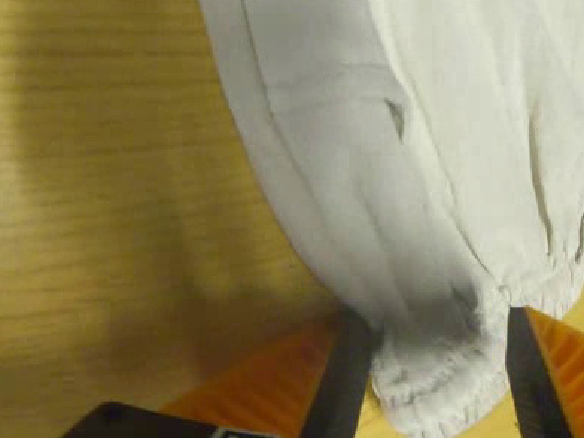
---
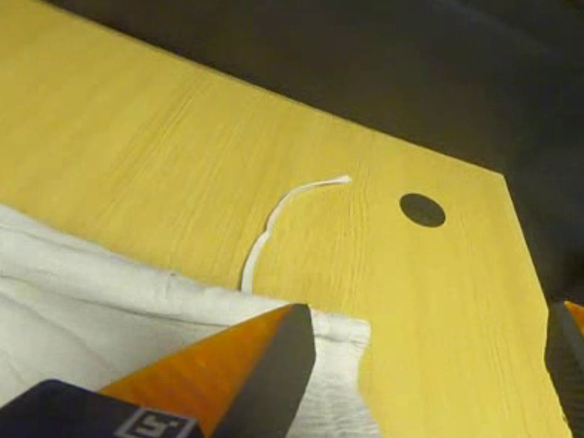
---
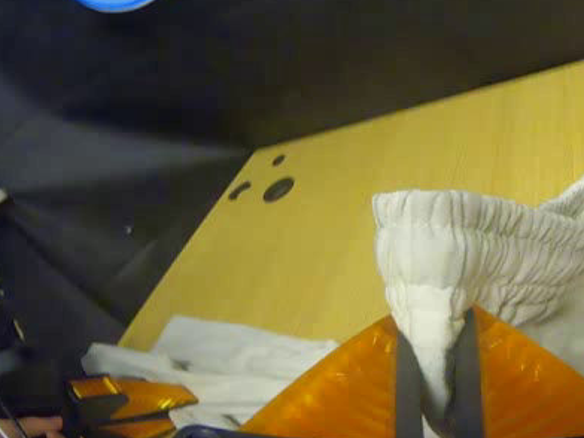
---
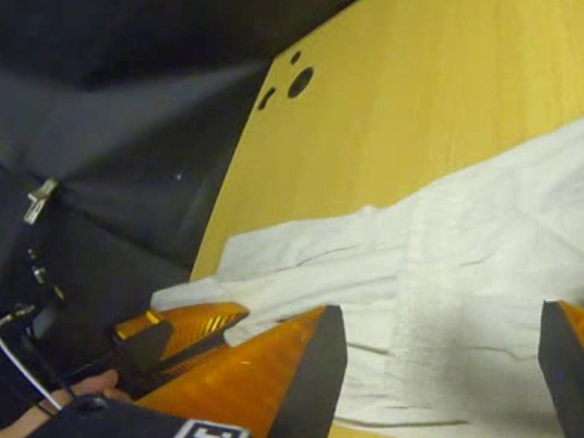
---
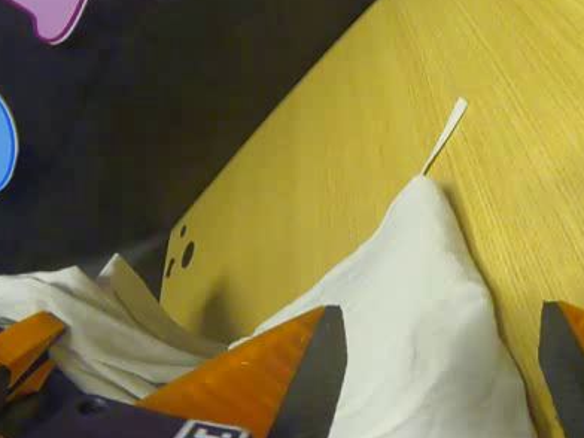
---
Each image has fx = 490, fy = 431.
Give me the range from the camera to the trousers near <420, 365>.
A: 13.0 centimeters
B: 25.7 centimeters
B
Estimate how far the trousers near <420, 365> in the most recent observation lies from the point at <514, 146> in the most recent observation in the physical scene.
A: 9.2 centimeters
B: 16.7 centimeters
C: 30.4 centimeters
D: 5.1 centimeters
B
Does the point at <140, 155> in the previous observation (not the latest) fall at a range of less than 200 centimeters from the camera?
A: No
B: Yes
B
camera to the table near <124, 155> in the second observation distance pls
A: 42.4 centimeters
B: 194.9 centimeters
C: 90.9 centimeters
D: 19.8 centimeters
A
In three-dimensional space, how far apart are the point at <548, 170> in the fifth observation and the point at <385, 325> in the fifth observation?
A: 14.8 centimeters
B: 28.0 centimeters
A
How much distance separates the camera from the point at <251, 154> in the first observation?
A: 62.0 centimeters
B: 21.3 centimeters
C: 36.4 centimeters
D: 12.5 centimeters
D
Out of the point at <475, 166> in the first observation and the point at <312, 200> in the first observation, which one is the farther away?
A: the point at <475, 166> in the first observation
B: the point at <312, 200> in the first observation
A
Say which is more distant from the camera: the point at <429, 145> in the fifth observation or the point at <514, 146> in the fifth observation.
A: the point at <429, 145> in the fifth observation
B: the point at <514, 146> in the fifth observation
A
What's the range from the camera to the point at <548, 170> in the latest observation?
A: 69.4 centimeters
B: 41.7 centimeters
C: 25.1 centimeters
C
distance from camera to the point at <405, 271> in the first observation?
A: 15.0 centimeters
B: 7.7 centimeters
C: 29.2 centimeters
A
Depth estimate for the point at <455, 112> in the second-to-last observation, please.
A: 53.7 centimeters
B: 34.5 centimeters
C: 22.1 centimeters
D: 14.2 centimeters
B
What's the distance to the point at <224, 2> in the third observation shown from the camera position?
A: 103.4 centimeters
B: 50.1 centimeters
B
